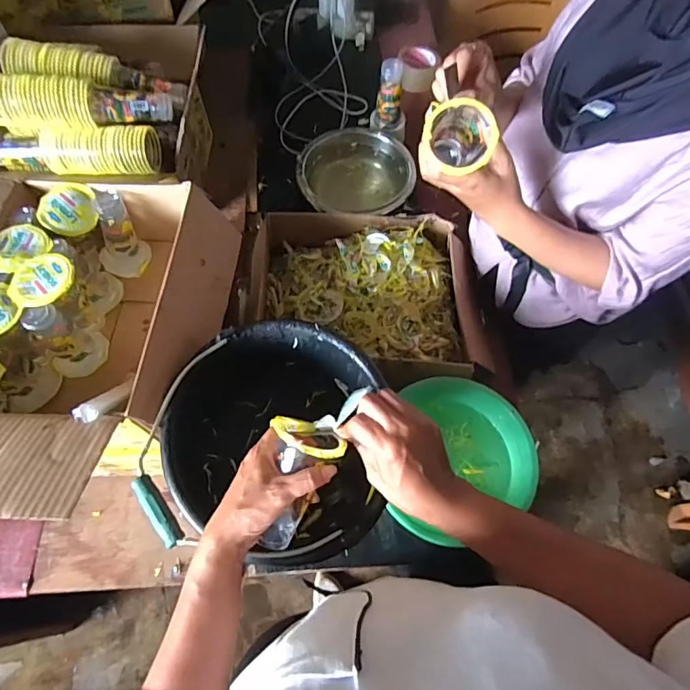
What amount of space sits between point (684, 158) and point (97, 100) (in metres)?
0.780

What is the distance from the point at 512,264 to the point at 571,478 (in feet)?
3.173

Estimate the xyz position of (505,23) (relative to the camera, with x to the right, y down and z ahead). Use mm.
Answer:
(435, -877, 1272)

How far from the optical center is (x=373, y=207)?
0.914 metres

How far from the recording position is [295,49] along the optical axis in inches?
42.26

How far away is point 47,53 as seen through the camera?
70.7 centimetres

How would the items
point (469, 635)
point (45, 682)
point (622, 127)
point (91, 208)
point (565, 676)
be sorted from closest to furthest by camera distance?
point (565, 676), point (469, 635), point (622, 127), point (91, 208), point (45, 682)

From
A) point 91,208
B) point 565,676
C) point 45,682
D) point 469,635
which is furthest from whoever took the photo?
point 45,682

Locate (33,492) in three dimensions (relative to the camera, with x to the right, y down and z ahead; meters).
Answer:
(-0.285, 0.134, 0.411)

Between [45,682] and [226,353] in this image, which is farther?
[45,682]

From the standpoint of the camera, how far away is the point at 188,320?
581 mm

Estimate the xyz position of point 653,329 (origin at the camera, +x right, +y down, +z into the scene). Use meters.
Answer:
(0.925, -0.046, 1.417)

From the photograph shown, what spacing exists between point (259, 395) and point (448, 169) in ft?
1.308

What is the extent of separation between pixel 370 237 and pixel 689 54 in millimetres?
430

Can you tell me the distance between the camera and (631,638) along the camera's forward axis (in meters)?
0.361

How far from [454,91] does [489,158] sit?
3.23 inches

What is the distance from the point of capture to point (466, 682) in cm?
24.5

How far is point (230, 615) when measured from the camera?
1.315 feet

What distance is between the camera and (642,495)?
139.9cm

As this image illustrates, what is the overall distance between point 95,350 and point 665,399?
1676 millimetres

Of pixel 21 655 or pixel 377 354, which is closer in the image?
pixel 377 354

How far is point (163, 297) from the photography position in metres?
0.548

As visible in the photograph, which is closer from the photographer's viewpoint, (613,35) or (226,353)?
(613,35)
